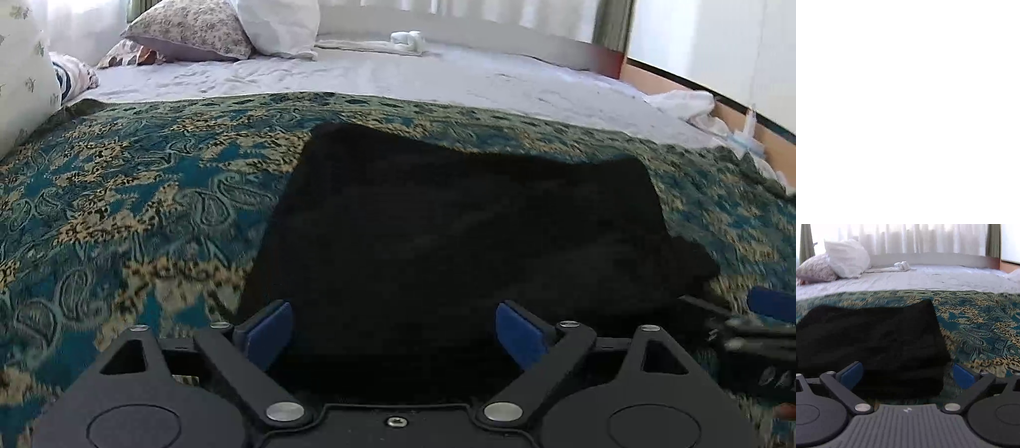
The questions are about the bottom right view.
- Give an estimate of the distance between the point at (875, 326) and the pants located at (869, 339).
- 0.039 m
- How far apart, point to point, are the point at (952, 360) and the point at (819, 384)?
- About 0.188 m, straight-line.
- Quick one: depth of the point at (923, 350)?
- I'd say 0.195 m.
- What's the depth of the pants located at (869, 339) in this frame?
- Looks like 0.250 m.
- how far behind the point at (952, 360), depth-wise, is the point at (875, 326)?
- 0.059 m farther.
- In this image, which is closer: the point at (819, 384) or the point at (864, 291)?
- The point at (819, 384) is the nearer one.
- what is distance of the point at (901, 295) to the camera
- Somewhere near 0.534 m.
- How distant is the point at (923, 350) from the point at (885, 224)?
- Around 1.663 m, point to point.
